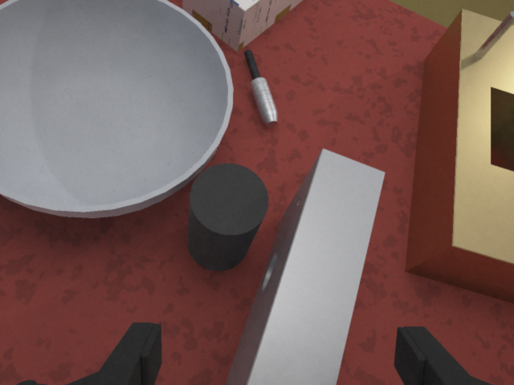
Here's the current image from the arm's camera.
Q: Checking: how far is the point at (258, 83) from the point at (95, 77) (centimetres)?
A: 11.3 centimetres
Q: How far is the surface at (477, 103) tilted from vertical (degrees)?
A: 90°
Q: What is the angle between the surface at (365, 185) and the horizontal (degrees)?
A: 0°
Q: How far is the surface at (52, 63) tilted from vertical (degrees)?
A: 44°
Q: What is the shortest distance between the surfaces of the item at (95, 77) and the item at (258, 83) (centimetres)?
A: 4.1 centimetres
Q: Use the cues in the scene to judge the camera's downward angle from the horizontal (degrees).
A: 63°
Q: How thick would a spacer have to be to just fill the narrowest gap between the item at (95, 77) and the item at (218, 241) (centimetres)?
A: 0.6 centimetres
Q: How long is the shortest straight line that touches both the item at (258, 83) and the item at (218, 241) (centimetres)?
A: 7.2 centimetres
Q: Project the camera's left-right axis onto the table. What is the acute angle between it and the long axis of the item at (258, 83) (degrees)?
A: 74°
